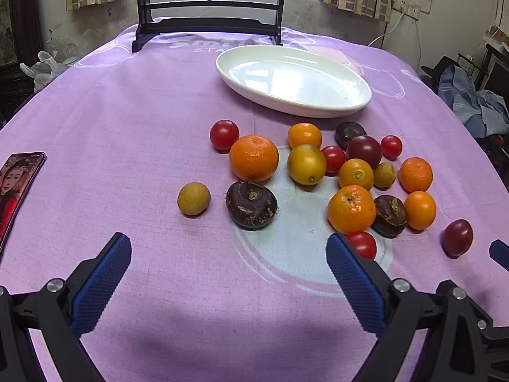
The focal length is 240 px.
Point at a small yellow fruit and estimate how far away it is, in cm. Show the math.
Pixel: (193, 198)
Opposite edges: (177, 199), (210, 199)
Apparent size = 210 - 177 = 33 px
Physical size ~ 2.6 cm
Distance from the camera = focal length * physical size / apparent size = 240 * 2.6 / 33 = 18.9 cm
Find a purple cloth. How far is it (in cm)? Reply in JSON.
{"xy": [222, 321], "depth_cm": 13.6}
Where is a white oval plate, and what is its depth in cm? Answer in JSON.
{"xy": [280, 78], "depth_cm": 37.7}
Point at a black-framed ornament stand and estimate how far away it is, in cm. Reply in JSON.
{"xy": [148, 29], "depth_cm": 52.9}
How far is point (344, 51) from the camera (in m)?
0.517
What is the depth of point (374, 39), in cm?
95.6
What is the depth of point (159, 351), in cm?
11.8
